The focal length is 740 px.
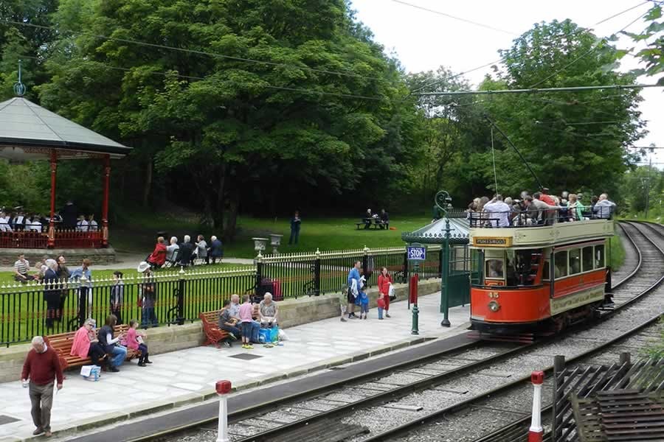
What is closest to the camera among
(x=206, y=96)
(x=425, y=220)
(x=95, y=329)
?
(x=95, y=329)

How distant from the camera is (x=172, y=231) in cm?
4466

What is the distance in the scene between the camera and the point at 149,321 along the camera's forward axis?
56.5 ft

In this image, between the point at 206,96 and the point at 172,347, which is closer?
the point at 172,347

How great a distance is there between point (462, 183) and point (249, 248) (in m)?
40.9

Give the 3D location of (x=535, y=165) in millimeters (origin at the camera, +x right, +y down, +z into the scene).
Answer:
(11978, -3282, 43531)

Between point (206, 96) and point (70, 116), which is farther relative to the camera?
point (70, 116)

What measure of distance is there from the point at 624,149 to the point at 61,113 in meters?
33.9

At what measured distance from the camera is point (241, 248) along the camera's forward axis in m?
36.5

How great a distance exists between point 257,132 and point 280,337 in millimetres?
16940

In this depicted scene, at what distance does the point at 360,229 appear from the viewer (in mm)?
48344

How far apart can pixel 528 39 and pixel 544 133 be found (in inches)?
422

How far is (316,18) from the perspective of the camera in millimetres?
37156

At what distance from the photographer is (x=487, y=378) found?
51.7 feet

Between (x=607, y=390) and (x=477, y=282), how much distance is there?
518 inches

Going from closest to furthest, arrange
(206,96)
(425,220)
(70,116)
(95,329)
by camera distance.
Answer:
(95,329)
(206,96)
(70,116)
(425,220)

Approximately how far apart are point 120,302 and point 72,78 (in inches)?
916

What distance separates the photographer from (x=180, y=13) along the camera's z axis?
35.2 metres

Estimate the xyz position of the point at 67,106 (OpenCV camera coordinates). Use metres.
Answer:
(-14.56, -6.31, 40.66)

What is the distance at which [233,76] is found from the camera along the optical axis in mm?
32844

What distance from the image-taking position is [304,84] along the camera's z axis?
113ft

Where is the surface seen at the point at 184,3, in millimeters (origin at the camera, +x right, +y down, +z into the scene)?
(-7021, -10348, 35062)

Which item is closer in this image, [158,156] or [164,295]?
[164,295]
